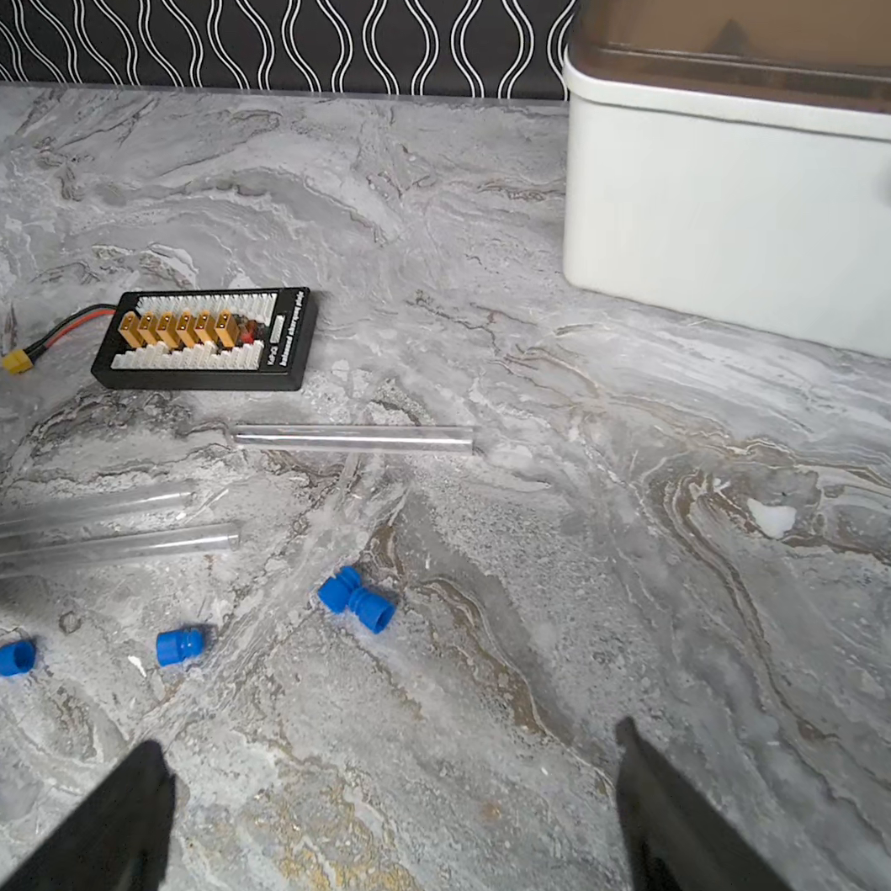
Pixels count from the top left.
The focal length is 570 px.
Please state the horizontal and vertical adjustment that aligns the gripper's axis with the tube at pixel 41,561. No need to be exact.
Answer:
21 centimeters to the left and 11 centimeters down.
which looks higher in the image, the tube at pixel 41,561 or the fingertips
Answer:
The tube at pixel 41,561.
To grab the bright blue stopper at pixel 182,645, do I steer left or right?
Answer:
Left.
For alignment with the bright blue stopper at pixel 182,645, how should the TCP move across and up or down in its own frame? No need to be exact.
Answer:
11 centimeters to the left and 12 centimeters down.
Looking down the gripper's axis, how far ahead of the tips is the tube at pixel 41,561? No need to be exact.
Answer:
Approx. 21 centimeters.
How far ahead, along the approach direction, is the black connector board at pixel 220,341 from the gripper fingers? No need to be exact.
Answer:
Approx. 30 centimeters.
